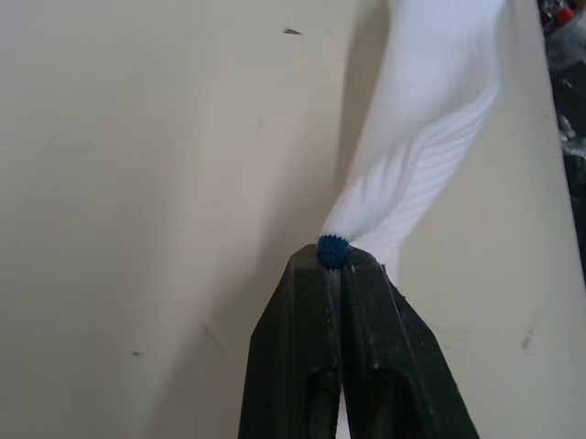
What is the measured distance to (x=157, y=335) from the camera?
0.294ft

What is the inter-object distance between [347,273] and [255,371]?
0.091 ft

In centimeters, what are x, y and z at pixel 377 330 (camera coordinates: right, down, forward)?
(1.4, 1.9, 6.2)

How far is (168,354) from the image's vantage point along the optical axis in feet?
0.29

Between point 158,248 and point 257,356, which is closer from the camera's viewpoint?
point 257,356

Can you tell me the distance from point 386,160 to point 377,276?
0.05m

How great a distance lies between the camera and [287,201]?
0.378 ft

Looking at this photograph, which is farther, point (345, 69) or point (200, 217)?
point (345, 69)

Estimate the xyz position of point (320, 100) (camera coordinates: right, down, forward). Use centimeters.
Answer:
(0.9, -4.4, 13.6)

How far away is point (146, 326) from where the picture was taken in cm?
8.9

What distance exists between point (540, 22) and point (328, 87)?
201 millimetres

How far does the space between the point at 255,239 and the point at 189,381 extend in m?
0.04

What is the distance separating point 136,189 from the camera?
101 millimetres

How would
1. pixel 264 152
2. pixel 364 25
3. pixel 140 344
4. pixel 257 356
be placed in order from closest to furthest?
pixel 257 356
pixel 140 344
pixel 264 152
pixel 364 25

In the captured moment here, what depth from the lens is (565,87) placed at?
0.22 metres

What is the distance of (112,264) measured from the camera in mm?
92

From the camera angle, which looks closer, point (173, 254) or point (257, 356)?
point (257, 356)

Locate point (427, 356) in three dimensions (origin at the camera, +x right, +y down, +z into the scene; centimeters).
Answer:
(2.2, 2.3, 6.1)

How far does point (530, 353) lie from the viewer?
13.9 centimetres

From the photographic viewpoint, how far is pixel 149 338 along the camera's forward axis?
8.8cm

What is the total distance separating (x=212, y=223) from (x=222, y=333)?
0.101ft

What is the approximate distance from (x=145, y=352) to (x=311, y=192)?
67 mm

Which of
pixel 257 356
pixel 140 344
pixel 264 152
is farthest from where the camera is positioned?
pixel 264 152
